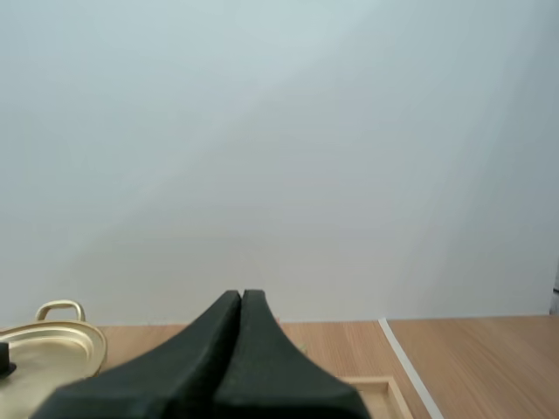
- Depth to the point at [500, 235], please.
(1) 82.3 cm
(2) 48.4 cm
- 2
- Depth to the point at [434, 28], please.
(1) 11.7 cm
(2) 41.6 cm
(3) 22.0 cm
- 2
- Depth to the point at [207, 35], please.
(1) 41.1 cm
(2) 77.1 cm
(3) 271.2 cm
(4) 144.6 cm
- 1
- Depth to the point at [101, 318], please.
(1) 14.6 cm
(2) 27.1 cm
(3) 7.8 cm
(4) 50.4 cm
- 4
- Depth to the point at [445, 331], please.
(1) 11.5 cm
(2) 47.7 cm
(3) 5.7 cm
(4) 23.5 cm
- 2
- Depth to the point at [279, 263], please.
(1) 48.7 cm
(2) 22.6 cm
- 1
